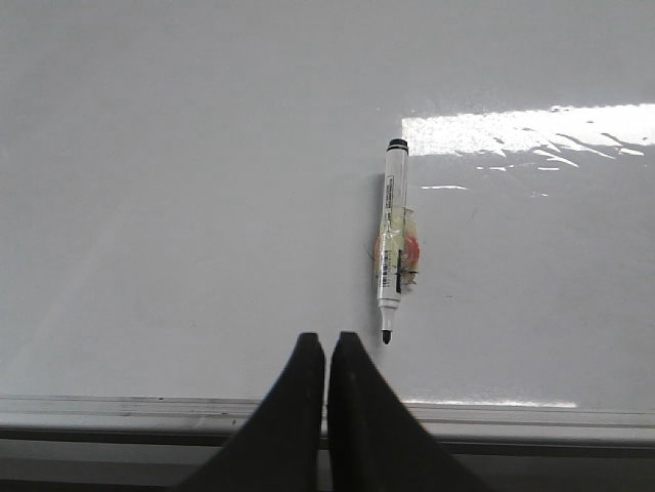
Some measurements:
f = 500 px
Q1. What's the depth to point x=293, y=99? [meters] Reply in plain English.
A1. The estimated depth of point x=293, y=99 from the camera is 0.40 m.

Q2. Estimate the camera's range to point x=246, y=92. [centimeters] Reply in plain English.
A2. Point x=246, y=92 appears at a camera distance of 41 cm.

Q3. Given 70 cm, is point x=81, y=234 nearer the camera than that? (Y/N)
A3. Y

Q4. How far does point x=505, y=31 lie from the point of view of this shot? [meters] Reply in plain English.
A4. Relative to the camera, point x=505, y=31 sits at a depth of 0.42 m.

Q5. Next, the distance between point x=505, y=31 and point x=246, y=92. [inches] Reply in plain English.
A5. A straight line from point x=505, y=31 to point x=246, y=92 would be 9 in long.

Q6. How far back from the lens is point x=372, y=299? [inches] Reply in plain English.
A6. The range from the camera to point x=372, y=299 is 13 in.

